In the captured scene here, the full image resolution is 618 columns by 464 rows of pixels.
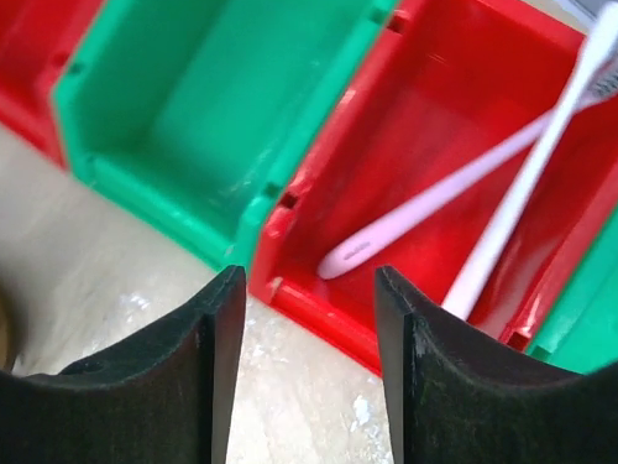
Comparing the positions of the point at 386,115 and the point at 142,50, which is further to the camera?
the point at 386,115

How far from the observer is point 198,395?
0.09m

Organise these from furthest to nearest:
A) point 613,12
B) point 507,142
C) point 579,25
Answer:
1. point 579,25
2. point 507,142
3. point 613,12

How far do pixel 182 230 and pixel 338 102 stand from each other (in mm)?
108

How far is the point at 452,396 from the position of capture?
0.222 feet

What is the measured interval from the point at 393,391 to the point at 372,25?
0.16 metres

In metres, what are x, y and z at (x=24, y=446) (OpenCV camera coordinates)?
(-0.025, 0.019, 0.043)

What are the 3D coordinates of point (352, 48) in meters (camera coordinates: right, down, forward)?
(0.019, -0.080, 0.211)

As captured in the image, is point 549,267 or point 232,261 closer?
point 549,267

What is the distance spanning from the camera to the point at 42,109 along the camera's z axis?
0.25m

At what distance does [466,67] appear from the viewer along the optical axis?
0.845 feet

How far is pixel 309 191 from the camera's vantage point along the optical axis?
0.702ft

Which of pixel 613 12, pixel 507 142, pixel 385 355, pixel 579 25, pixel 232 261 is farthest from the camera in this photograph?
pixel 579 25

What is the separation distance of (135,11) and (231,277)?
0.17 m

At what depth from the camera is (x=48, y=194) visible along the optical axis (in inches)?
12.38

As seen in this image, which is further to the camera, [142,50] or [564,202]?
[142,50]

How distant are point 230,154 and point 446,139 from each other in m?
0.13

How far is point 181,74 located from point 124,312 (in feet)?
0.50

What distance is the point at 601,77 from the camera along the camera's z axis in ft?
0.63

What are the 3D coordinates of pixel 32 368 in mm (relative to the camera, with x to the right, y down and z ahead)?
(-178, 88, 312)

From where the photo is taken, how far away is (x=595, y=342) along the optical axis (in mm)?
263

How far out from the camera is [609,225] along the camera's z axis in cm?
19.5

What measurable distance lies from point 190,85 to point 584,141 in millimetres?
221
